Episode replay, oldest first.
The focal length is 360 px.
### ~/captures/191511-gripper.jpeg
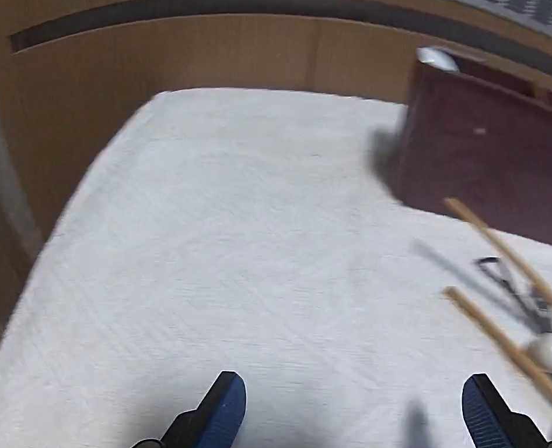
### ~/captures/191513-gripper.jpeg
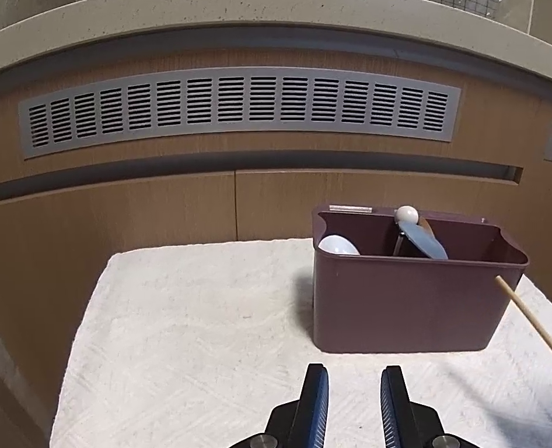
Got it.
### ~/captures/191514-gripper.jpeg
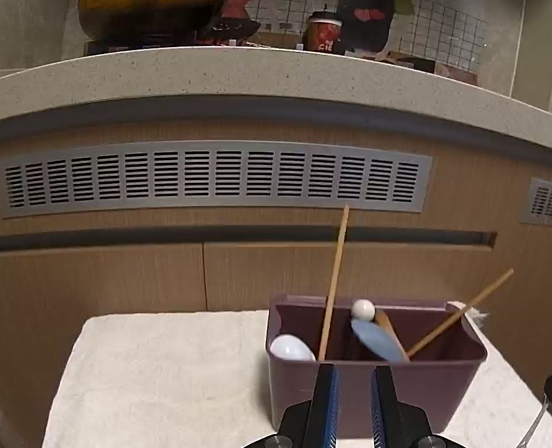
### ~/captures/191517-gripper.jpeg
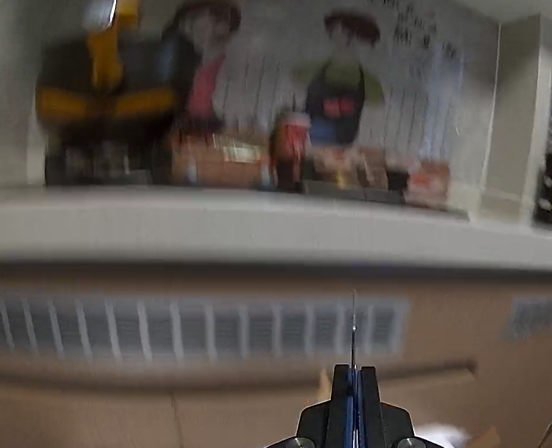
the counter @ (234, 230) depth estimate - 338 millimetres
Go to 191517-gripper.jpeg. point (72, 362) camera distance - 352 millimetres
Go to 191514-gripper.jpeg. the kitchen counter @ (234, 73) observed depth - 360 millimetres
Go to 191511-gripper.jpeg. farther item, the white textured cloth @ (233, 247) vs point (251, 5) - point (251, 5)
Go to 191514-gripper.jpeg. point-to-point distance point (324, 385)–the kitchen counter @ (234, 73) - 341 millimetres
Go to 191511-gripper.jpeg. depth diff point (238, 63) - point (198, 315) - 231 millimetres
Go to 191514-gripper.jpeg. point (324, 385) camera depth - 97 millimetres
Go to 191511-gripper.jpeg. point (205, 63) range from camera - 404 millimetres
